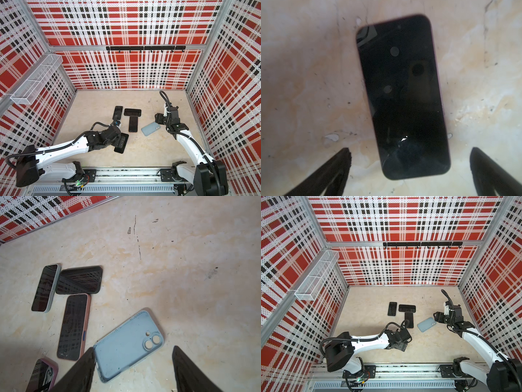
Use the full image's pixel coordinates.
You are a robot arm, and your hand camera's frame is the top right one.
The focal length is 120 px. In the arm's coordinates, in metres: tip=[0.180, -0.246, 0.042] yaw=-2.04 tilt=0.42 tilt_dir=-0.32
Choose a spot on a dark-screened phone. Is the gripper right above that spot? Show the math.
Dark-screened phone: at (403, 99)
Going straight down, the gripper lands at: (410, 135)
Offset right in the image ≈ -0.008 m
Offset up in the image ≈ 0.036 m
Image right, in the arm's axes = (cos(yaw), sin(yaw)) = (cos(-2.04), sin(-2.04)) = (-0.452, -0.892)
Image up, in the arm's axes = (-sin(yaw), cos(yaw)) = (0.892, -0.452)
Move = offset right × image right + offset up × image up = -0.008 × (-0.452, -0.892) + 0.036 × (0.892, -0.452) = (0.036, -0.009) m
Target = tip + move = (0.180, -0.246) + (0.036, -0.009) = (0.216, -0.255) m
Length of the move = √(0.036² + (-0.009)²) = 0.037 m
Lined up (within 0.02 m)? 0.037 ≥ 0.02, so no
